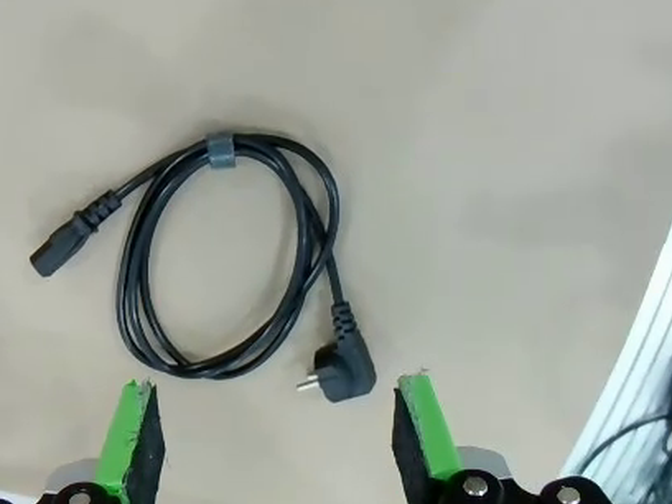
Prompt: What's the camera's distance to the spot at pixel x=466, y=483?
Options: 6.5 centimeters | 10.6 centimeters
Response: 10.6 centimeters

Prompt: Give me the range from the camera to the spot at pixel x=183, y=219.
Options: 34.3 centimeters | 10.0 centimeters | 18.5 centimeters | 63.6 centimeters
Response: 34.3 centimeters

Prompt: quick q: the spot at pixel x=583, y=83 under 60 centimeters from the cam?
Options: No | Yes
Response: Yes

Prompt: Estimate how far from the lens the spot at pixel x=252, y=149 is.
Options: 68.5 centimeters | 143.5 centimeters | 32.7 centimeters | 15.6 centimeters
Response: 32.7 centimeters

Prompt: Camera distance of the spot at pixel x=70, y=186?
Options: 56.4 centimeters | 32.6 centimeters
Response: 32.6 centimeters

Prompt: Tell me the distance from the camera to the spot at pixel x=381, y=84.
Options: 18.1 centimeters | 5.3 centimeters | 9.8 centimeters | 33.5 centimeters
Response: 33.5 centimeters

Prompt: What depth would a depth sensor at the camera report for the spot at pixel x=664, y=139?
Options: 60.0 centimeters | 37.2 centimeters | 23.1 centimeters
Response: 37.2 centimeters

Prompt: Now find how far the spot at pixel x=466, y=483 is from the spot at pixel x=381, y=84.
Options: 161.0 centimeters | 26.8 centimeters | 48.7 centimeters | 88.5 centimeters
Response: 26.8 centimeters

